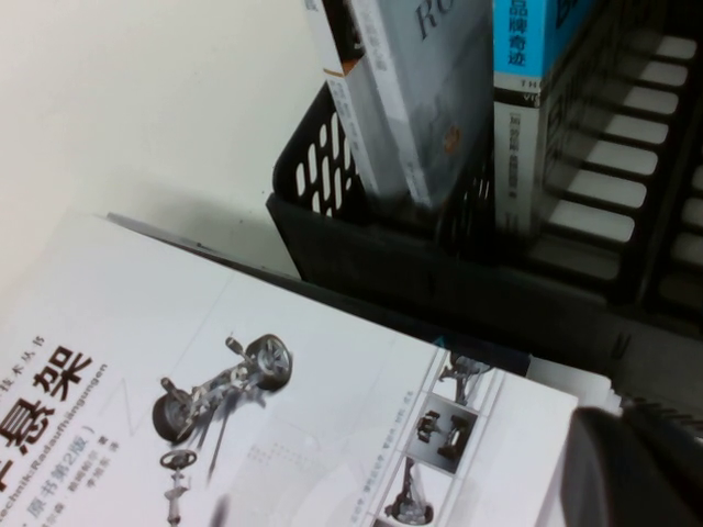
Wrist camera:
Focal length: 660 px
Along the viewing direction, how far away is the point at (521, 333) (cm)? Roughly 29.8 cm.
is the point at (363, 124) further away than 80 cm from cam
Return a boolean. False
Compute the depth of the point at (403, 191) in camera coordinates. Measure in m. Roughly 0.386 m.
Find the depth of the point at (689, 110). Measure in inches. Roughly 15.7 in.
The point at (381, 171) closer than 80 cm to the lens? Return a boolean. True
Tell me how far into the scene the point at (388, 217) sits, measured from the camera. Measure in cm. Roughly 39.4 cm.
